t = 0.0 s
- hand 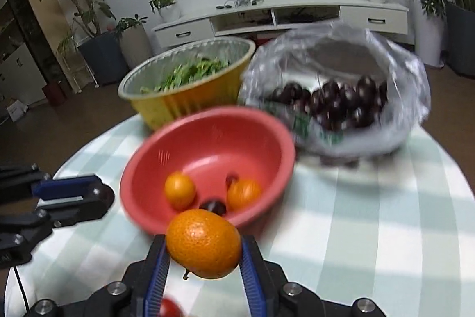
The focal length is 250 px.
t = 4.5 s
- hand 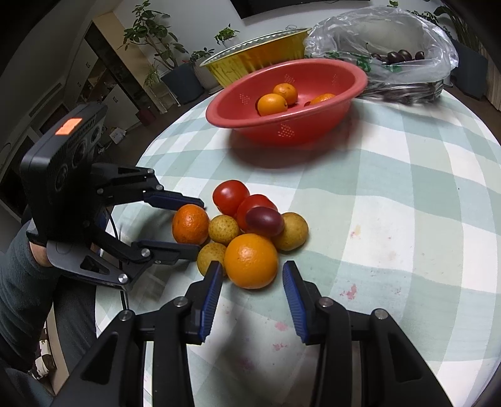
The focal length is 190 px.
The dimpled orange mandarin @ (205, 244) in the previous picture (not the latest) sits 10.1 cm from the camera.
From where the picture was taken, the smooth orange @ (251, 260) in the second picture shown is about 11.2 cm away.
